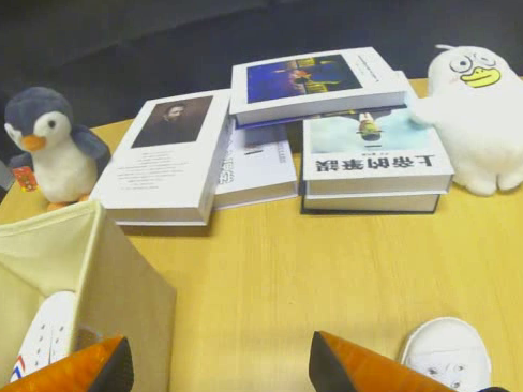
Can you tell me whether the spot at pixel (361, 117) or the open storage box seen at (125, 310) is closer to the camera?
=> the open storage box seen at (125, 310)
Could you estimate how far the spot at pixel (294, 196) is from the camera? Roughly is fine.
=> 18 inches
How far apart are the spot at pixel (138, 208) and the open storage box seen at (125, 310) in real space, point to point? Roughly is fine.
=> 7 inches
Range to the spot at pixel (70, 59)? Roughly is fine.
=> 26 inches
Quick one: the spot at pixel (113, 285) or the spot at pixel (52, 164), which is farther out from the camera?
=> the spot at pixel (52, 164)
